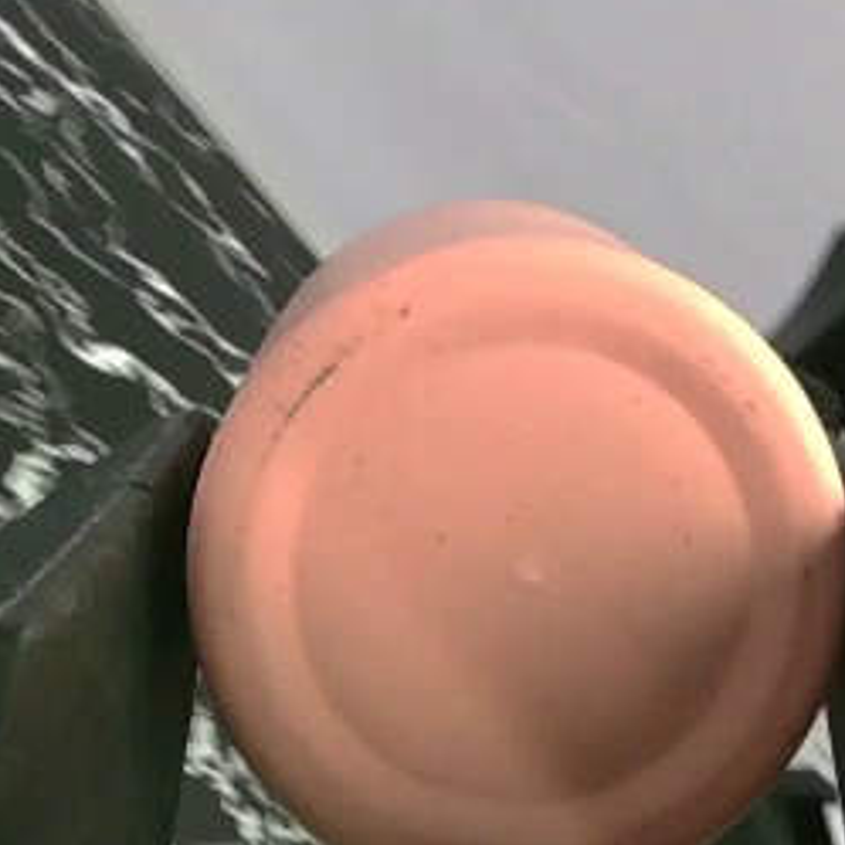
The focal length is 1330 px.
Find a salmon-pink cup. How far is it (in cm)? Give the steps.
Location: (520, 551)
Endpoints: (234, 404), (803, 734)
Size in the image = √((803 - 234)² + (734 - 404)²) = 658 px
True size ≈ 5.7 cm
Depth = focal length · true size / size in the image = 1330 · 5.7 / 658 = 11.5 cm
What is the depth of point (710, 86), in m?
0.72
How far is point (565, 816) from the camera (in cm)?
11.3
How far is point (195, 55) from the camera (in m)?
0.81
